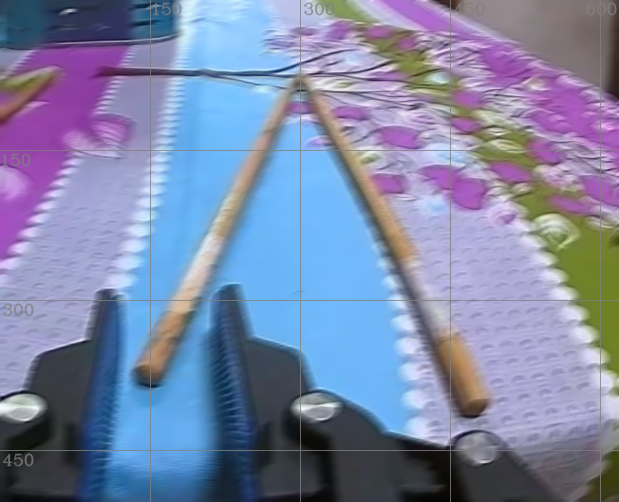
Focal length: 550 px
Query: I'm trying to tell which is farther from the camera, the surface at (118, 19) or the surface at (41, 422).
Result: The surface at (118, 19)
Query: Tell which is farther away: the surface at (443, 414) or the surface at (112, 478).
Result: The surface at (443, 414)
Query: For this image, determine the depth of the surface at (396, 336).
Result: 5.5 inches
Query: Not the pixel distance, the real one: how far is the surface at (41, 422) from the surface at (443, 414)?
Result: 3.4 inches
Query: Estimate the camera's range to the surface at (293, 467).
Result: 3.0 inches
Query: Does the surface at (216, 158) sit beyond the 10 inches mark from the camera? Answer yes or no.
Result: No
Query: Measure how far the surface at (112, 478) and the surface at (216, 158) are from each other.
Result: 5.8 inches
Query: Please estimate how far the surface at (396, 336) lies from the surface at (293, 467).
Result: 2.7 inches
